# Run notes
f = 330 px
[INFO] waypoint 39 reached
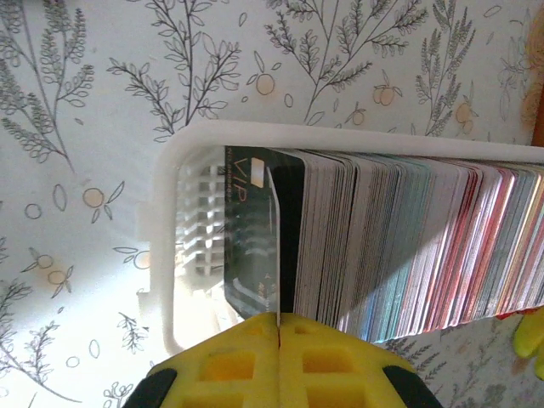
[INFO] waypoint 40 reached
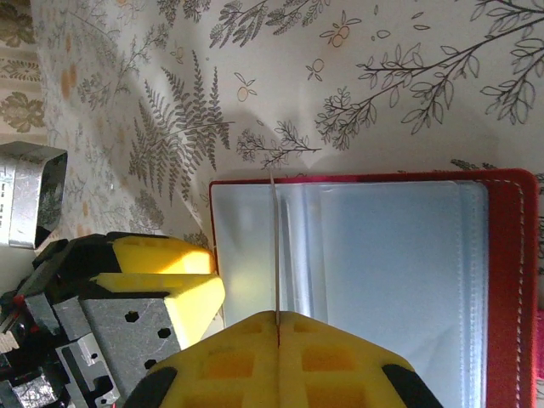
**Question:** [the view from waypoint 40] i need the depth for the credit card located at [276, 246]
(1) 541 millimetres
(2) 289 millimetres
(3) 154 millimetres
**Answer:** (3)

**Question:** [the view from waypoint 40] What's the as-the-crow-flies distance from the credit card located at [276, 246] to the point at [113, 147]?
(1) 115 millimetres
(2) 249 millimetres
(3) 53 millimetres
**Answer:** (2)

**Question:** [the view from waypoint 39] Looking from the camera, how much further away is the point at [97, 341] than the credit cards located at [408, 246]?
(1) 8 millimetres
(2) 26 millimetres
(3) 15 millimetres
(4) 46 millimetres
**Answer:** (2)

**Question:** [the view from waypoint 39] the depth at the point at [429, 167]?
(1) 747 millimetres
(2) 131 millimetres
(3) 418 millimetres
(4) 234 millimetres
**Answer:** (2)

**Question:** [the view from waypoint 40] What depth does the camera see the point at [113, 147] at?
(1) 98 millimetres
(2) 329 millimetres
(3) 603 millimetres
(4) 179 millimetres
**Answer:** (2)

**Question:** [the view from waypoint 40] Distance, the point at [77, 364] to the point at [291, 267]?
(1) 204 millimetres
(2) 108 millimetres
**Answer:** (2)

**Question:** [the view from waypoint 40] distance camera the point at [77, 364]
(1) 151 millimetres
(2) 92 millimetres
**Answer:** (1)

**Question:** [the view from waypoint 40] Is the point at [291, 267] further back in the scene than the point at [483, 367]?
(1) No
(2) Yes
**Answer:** (2)

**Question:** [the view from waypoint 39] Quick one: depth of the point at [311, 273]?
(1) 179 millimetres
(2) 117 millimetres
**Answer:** (2)

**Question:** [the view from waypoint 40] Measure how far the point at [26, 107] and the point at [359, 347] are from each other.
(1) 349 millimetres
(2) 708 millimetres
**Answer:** (2)

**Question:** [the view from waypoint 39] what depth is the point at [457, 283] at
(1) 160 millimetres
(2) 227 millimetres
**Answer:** (1)

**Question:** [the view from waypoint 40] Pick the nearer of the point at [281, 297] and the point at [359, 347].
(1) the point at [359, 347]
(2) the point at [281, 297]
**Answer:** (1)

